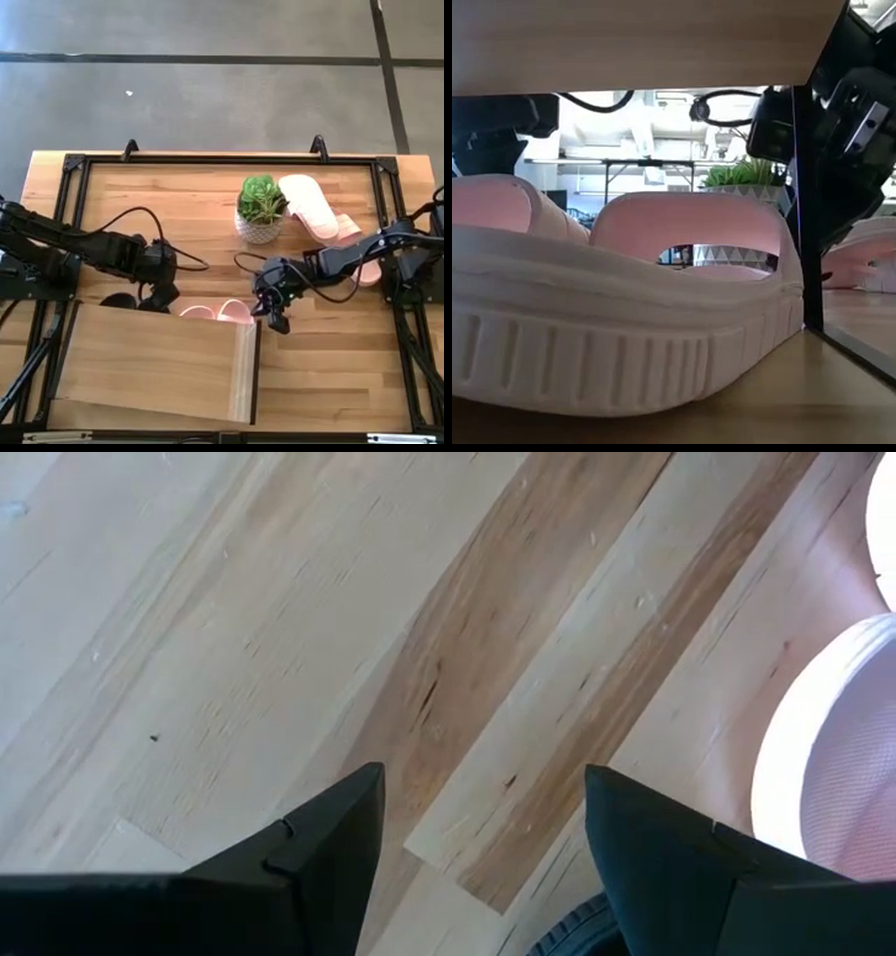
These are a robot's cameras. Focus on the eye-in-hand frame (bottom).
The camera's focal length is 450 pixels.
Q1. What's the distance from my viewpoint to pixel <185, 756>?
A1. About 15.9cm

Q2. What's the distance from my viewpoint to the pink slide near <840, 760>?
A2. About 16.9cm

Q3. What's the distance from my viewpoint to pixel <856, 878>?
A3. About 16.9cm

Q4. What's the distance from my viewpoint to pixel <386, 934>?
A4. About 16.1cm

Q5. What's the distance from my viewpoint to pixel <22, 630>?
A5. About 15.7cm

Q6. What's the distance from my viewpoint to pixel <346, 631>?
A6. About 16.2cm

